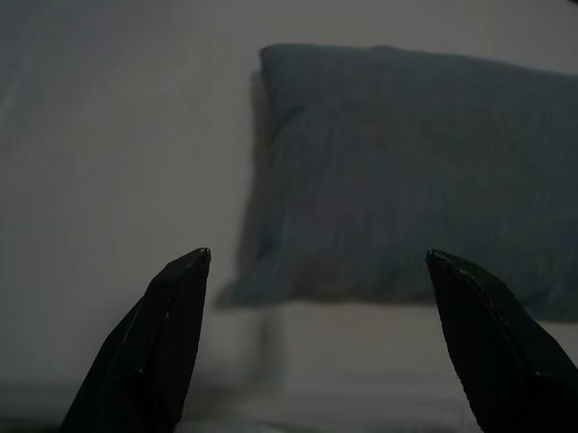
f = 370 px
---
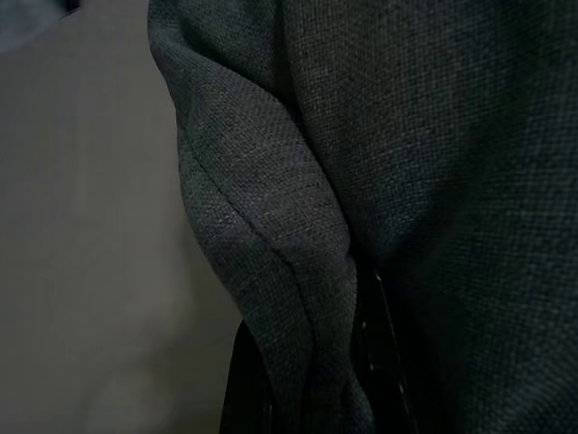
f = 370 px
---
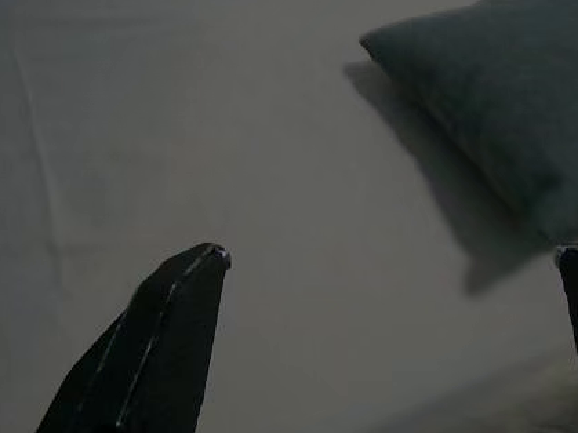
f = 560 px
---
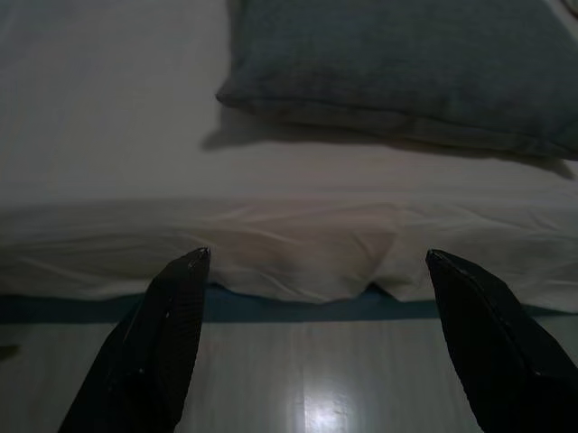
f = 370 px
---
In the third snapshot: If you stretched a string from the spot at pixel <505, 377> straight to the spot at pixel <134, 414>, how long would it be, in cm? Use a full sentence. From the spot at pixel <505, 377> to the spot at pixel <134, 414> it is 34.5 cm.
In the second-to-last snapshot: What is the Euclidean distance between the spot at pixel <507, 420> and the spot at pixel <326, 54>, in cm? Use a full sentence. Going straight from the spot at pixel <507, 420> to the spot at pixel <326, 54> covers 42.1 cm.
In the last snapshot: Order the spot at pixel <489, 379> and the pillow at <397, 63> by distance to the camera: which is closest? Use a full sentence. Checking the spot at pixel <489, 379> against the pillow at <397, 63>, the one with less depth is the spot at pixel <489, 379>.
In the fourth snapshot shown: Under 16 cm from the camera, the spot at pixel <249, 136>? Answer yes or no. No.
